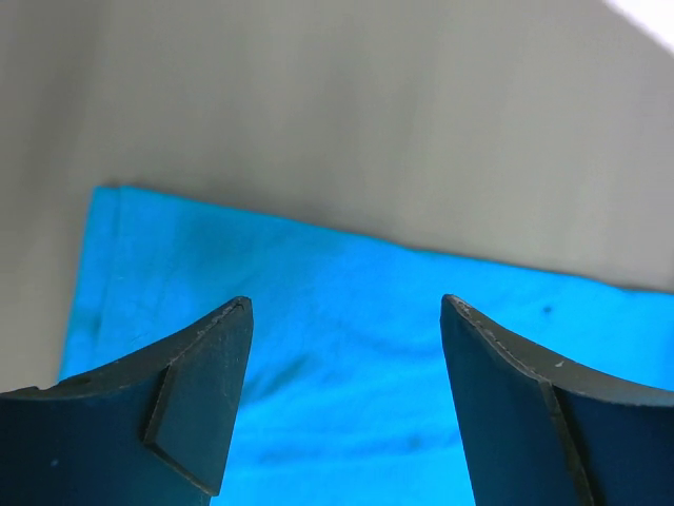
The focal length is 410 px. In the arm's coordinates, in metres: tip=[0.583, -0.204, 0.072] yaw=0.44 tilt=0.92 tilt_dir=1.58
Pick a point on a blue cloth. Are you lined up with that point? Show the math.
Blue cloth: pixel (348, 419)
Where the gripper would land, going straight down: (303, 291)
Offset right in the picture: about 0.025 m
Offset up in the picture: about -0.067 m
Picture right, in the arm's axes = (cos(yaw), sin(yaw)) = (cos(0.44), sin(0.44)) = (0.905, 0.426)
Picture up, in the arm's axes = (-sin(yaw), cos(yaw)) = (-0.426, 0.905)
Move = offset right * picture right + offset up * picture up = 0.025 * (0.905, 0.426) + (-0.067) * (-0.426, 0.905) = (0.051, -0.050) m
Target = tip + move = (0.583, -0.204) + (0.051, -0.050) = (0.634, -0.254) m
Length of the move = sqrt(0.051^2 + (-0.050)^2) = 0.071 m
Lined up (within 0.02 m)? 0.071 >= 0.02, so no
